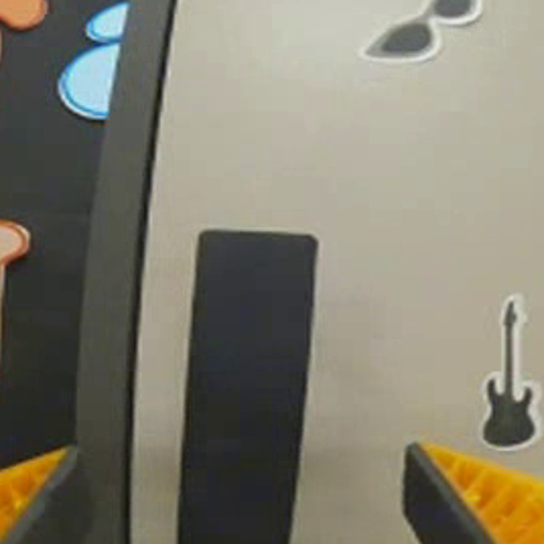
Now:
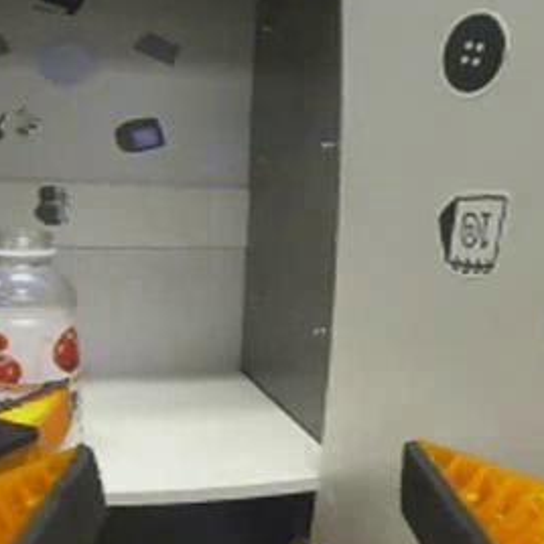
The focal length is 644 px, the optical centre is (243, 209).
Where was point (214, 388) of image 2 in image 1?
out of view
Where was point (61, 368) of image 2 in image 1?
out of view
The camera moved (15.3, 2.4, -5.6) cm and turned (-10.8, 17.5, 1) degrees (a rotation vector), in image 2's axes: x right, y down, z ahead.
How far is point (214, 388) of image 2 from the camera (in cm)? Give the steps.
In image 1: out of view, so can't triangulate
Depth by eye ≈ 61.3 cm
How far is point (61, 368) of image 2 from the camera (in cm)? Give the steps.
In image 1: out of view, so can't triangulate
Depth by eye ≈ 36.4 cm
